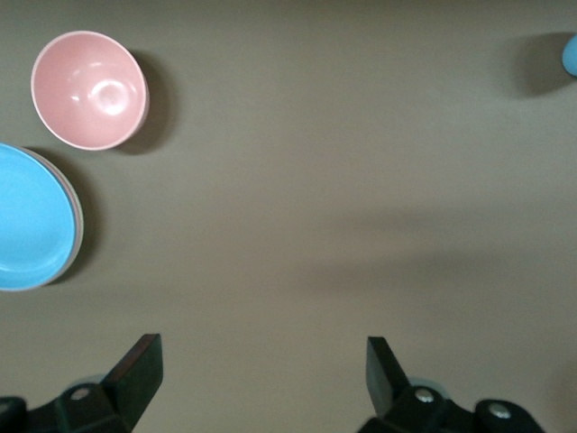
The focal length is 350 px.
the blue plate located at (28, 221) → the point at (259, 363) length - 38.8 centimetres
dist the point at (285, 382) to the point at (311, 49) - 48.1 centimetres
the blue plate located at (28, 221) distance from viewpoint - 48.6 centimetres
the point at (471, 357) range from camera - 52.4 centimetres
